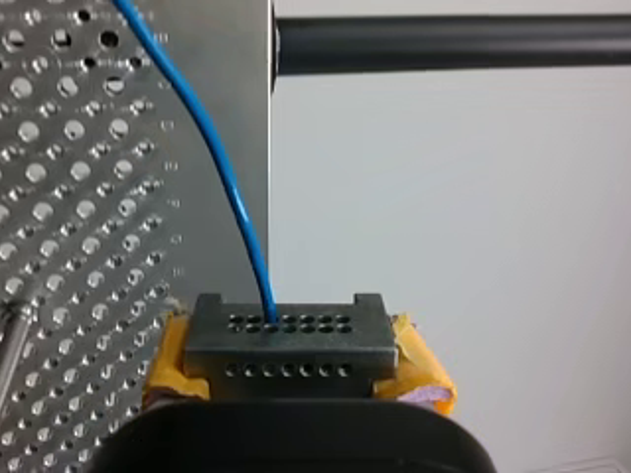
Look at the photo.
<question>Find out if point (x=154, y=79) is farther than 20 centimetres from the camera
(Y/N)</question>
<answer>Y</answer>
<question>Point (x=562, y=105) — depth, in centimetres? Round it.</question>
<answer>about 106 centimetres</answer>
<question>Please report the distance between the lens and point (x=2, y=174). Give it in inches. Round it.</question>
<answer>about 11 inches</answer>
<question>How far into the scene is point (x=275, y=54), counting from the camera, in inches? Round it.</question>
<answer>about 12 inches</answer>
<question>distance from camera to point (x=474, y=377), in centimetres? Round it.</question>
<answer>about 131 centimetres</answer>
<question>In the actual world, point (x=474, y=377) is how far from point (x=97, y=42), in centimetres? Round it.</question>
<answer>about 121 centimetres</answer>
